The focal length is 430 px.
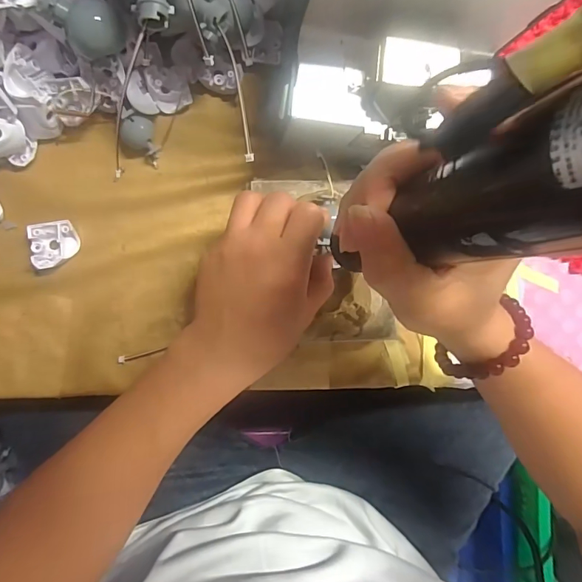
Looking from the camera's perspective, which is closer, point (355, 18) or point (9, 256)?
point (355, 18)

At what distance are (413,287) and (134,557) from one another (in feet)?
1.19

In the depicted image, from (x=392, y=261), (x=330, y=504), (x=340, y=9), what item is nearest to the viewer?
(x=392, y=261)

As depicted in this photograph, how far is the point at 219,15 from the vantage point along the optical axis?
24.3 centimetres

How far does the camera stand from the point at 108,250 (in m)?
0.30

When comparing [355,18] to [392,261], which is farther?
[355,18]

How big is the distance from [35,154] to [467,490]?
473 millimetres

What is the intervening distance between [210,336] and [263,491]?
0.698 ft

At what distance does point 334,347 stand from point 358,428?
155 mm

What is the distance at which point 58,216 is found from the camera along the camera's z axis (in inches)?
11.53

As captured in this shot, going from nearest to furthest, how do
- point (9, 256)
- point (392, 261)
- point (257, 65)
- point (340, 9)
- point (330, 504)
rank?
point (392, 261)
point (340, 9)
point (9, 256)
point (257, 65)
point (330, 504)

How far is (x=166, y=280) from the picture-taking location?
1.017 feet

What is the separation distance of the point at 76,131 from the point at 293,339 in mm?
225

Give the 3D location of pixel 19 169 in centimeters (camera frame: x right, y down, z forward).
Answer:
(-19.9, -8.9, 28.6)

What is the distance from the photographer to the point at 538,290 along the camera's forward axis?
36.0 centimetres

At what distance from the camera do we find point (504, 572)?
70.7cm

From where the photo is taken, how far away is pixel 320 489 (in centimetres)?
39.0

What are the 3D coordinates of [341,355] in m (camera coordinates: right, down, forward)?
(0.036, 0.047, 0.334)

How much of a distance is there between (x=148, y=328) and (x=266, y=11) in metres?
0.25

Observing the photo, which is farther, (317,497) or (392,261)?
(317,497)

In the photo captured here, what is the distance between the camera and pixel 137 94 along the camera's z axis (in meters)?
0.28

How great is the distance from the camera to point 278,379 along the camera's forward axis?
0.33 meters

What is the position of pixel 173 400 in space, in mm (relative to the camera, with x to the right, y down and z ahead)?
(-65, 59, 233)
